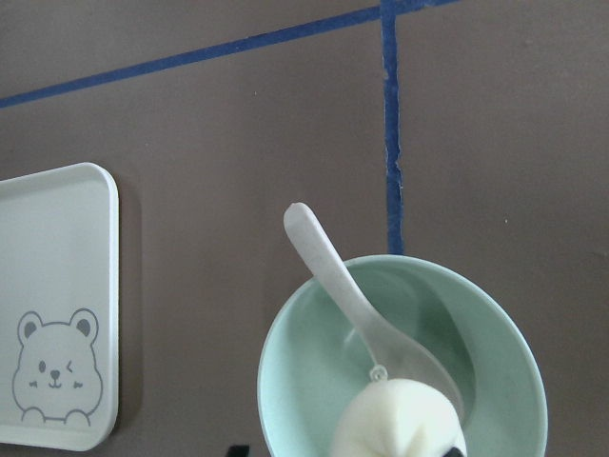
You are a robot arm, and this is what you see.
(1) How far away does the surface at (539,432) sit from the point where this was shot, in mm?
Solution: 221 mm
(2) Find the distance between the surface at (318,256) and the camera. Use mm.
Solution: 268 mm
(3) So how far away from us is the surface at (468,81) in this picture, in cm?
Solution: 26.6 cm
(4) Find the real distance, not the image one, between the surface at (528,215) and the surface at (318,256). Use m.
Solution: 0.122 m
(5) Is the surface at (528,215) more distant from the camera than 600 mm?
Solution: no
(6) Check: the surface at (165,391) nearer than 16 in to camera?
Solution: yes
